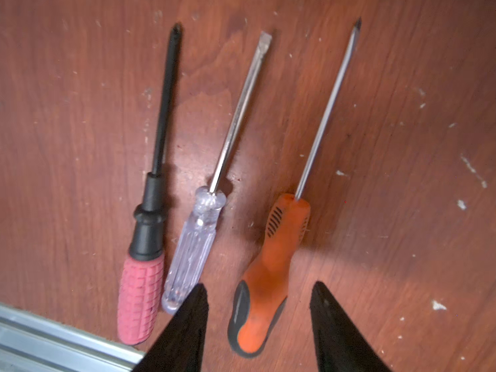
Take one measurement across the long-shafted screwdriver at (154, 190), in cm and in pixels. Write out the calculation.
Actual size: about 16.1 cm
Edges: (132, 344), (179, 23)
Size in the image = sqrt((179 - 132)^2 + (344 - 23)^2) = 324 px
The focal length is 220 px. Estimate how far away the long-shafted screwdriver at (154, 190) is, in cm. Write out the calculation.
Distance from the camera = focal length * actual size / size in the image = 220 * 16.1 / 324 = 10.9 cm
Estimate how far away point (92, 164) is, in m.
0.121
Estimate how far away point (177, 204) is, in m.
0.121
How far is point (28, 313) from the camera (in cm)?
16.0
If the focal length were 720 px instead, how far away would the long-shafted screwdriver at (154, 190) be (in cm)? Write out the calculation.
Distance from the camera = focal length * actual size / size in the image = 720 * 16.1 / 324 = 35.8 cm
